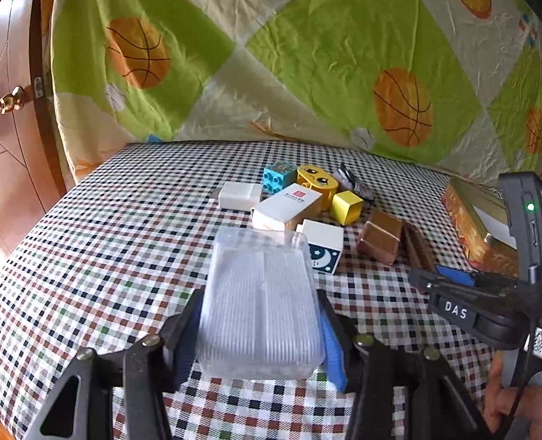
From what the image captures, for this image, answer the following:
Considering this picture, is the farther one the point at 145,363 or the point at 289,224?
the point at 289,224

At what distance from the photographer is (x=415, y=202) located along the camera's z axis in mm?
343

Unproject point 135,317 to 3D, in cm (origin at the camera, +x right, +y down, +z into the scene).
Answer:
(-10.6, 7.5, 15.2)

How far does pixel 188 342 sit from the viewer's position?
8.0 centimetres

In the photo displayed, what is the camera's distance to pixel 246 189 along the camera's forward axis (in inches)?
10.78

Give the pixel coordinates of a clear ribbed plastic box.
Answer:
[260, 302]

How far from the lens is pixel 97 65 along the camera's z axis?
30.6 cm

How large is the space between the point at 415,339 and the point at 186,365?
18.1 cm

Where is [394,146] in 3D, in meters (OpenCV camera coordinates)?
(0.265, -0.159, 0.441)

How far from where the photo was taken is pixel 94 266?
18.4 centimetres

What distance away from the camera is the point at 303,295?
108 mm

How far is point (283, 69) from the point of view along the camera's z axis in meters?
0.361

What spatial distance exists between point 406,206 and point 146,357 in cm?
37.3

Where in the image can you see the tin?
(474, 222)

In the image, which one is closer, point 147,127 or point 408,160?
point 147,127

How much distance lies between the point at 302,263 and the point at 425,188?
408 mm

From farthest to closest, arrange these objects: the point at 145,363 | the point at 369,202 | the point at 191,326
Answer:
1. the point at 369,202
2. the point at 191,326
3. the point at 145,363

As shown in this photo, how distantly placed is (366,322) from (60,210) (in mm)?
412

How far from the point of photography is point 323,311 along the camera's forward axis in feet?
0.326
